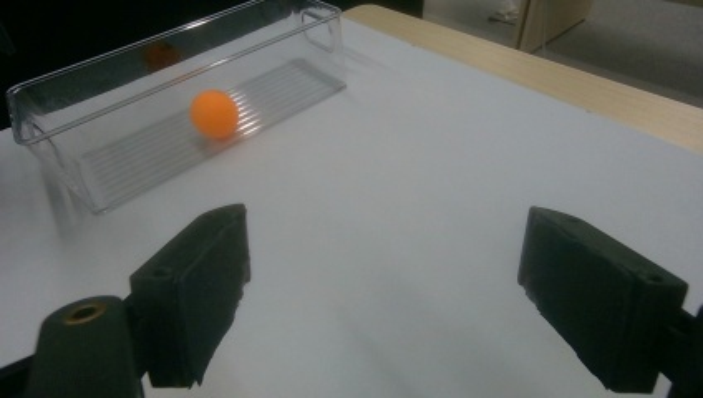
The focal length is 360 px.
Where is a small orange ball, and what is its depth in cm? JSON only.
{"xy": [213, 106], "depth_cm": 29.3}
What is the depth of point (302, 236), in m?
0.246
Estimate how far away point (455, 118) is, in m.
0.316
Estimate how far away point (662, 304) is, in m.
0.064
